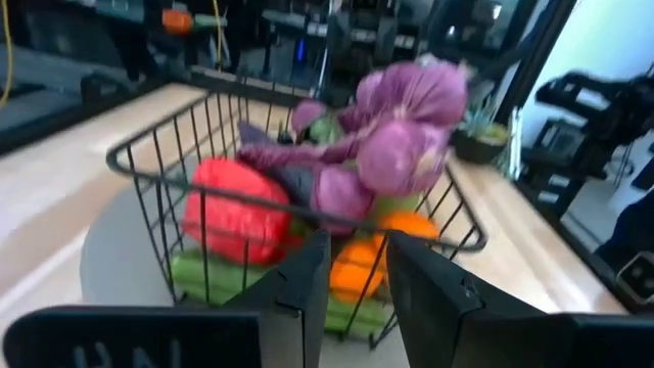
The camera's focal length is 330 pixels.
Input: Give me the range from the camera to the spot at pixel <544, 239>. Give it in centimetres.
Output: The camera sees the spot at pixel <544, 239> at a depth of 48.5 cm.
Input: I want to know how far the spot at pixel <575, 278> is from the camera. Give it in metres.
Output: Relative to the camera, the spot at pixel <575, 278> sits at a depth of 0.415 m.
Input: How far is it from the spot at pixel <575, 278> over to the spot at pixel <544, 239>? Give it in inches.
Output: In the real scene, the spot at pixel <575, 278> and the spot at pixel <544, 239> are separated by 3.1 in, point to point.
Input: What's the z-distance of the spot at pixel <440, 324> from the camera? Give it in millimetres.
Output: The camera sees the spot at pixel <440, 324> at a depth of 66 mm.
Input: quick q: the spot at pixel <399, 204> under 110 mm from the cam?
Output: no
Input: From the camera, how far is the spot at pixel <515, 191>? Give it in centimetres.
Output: The distance between the lens and the spot at pixel <515, 191> is 62.4 cm.
